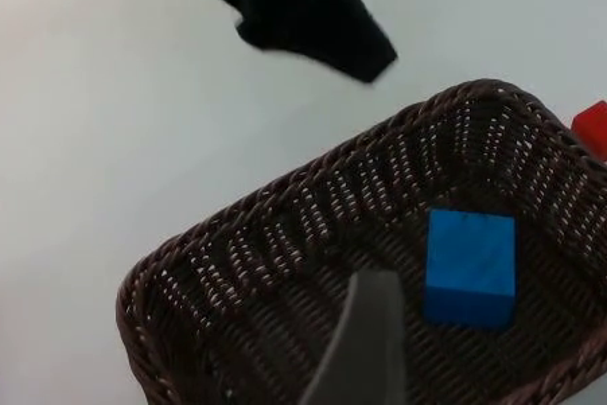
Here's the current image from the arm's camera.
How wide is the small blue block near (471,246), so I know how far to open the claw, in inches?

2

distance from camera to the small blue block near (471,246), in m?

0.47

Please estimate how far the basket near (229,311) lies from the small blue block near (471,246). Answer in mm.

156

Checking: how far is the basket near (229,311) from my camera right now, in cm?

51

